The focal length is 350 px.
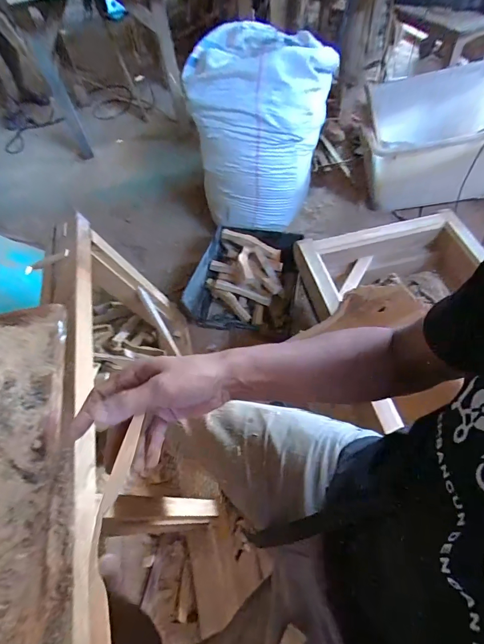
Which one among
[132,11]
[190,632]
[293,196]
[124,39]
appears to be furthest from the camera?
[124,39]

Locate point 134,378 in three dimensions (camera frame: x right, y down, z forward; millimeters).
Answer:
(-108, 57, 351)

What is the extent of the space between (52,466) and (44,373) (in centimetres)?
11.7

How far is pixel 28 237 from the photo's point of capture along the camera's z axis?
186.1cm

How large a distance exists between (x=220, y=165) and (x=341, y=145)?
838 mm

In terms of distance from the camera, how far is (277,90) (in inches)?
44.43

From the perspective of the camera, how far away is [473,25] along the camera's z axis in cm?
133.8

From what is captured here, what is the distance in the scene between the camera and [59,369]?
0.450 metres

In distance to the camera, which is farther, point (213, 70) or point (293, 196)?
point (293, 196)

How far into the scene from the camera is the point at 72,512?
0.548m

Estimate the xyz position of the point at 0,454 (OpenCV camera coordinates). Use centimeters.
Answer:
(-26.9, 14.7, 38.6)

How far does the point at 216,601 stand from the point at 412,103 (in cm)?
188.3

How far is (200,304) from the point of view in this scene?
4.559ft

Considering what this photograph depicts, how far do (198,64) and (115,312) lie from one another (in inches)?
38.19

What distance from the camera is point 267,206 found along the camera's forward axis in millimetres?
1416

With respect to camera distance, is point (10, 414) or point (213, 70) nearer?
point (10, 414)

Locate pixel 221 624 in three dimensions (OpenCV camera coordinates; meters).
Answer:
(-0.054, 0.781, 0.893)

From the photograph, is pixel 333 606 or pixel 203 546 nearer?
pixel 333 606

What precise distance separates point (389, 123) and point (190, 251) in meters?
1.045

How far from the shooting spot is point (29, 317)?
48.6 centimetres

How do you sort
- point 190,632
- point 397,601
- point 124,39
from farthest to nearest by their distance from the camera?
point 124,39 → point 190,632 → point 397,601

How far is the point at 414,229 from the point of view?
1191 mm

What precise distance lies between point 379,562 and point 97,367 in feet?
3.271
